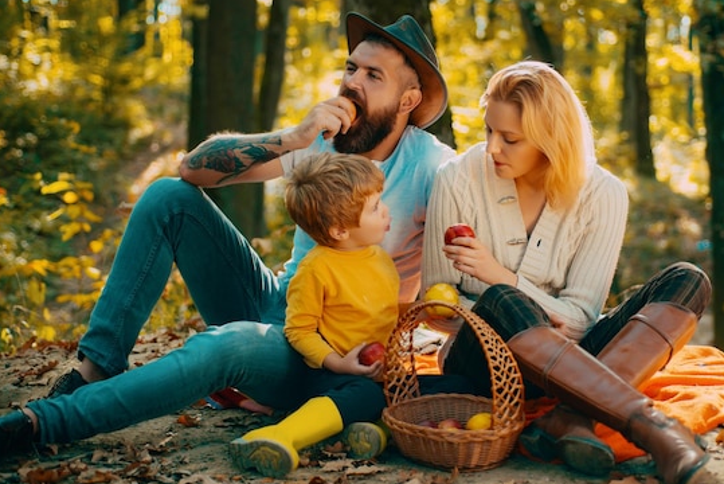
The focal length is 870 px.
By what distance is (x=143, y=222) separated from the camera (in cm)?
388

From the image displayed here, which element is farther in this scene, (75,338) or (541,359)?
(75,338)

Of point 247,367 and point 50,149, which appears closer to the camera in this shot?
point 247,367

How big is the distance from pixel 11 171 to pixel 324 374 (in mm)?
9996

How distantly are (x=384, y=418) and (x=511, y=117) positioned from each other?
54.2 inches

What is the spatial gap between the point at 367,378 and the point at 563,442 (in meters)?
0.82

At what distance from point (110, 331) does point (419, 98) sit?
1.89 metres

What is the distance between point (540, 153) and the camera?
3850mm

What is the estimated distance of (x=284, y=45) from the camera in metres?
11.0

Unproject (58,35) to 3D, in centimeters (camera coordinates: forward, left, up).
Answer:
(1464, 512, 348)

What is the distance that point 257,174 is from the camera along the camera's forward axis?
14.0 ft

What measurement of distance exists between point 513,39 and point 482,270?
1305 centimetres

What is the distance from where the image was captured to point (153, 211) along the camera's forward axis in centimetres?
389

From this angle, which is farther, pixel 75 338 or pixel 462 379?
pixel 75 338

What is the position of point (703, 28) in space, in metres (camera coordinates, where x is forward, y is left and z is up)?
(9.12, -3.52, 2.20)

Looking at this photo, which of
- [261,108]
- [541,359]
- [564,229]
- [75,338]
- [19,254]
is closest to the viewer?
[541,359]

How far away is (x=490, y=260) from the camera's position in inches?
146

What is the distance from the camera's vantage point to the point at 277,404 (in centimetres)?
380

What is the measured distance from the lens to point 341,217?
352 cm

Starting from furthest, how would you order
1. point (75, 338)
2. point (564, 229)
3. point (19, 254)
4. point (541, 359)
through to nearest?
1. point (19, 254)
2. point (75, 338)
3. point (564, 229)
4. point (541, 359)

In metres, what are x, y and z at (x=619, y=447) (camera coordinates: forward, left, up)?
(3.38, -0.99, -0.79)

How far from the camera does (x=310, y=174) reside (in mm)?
3566

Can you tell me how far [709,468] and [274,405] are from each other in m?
1.77
